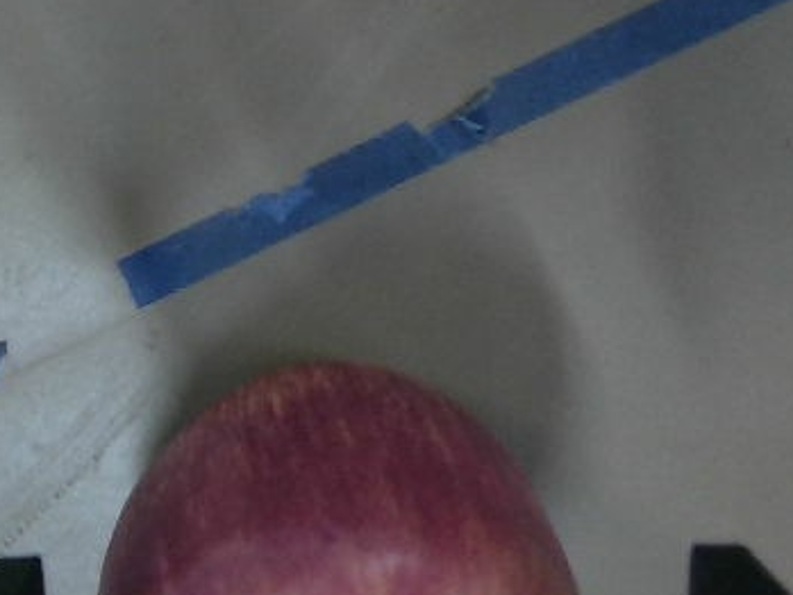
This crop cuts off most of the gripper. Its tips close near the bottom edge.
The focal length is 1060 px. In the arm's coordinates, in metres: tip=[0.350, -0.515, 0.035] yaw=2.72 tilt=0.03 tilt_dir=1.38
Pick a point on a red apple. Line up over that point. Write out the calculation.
Red apple: pixel (335, 566)
Where the gripper would land: (359, 573)
Error right in the picture ≈ -0.005 m
Error up in the picture ≈ 0.011 m
Picture right, in the arm's axes = (cos(yaw), sin(yaw)) = (cos(2.72), sin(2.72)) = (-0.912, 0.409)
Picture up, in the arm's axes = (-sin(yaw), cos(yaw)) = (-0.409, -0.912)
Move = error right × picture right + error up × picture up = -0.005 × (-0.912, 0.409) + 0.011 × (-0.409, -0.912) = (0.000, -0.012) m
Goal = tip + move = (0.350, -0.515) + (0.000, -0.012) = (0.350, -0.527) m
Distance to move = √(0.000² + (-0.012)²) = 0.012 m
Already lined up (within 0.02 m)? 0.012 < 0.02, so yes
